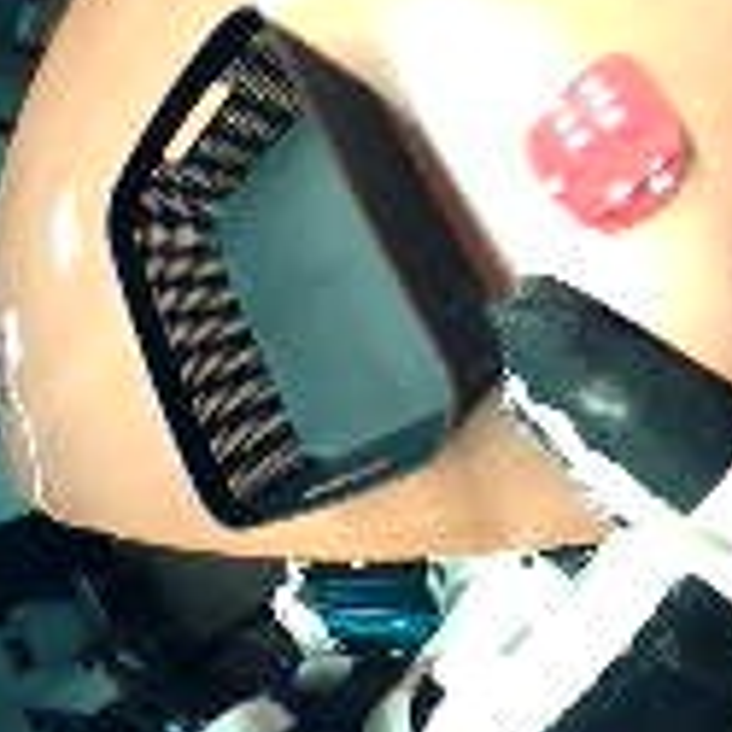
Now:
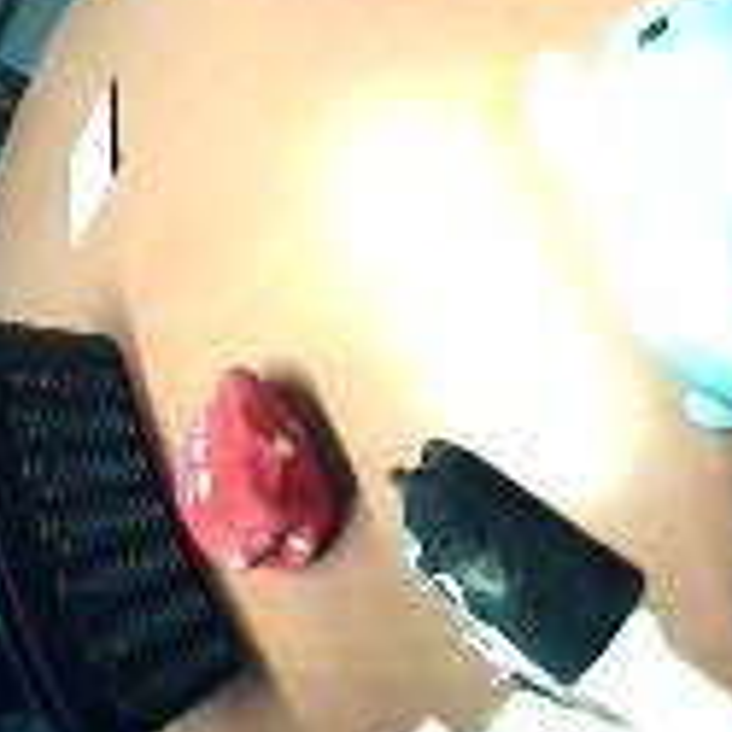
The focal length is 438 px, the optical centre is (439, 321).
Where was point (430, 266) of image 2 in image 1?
out of view
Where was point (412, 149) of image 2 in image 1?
out of view
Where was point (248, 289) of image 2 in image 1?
[583, 26]
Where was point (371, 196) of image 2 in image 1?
out of view
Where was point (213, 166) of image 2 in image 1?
out of view
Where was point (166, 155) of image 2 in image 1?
out of view
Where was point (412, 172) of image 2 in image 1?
out of view
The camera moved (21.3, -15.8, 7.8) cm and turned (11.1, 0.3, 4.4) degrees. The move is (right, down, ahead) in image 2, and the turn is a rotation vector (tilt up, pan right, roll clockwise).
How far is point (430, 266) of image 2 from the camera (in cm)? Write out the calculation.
Match in image 1: out of view, so can't triangulate
Depth ≈ 19.9 cm
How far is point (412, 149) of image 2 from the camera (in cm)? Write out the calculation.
Match in image 1: out of view, so can't triangulate
Depth ≈ 20.6 cm
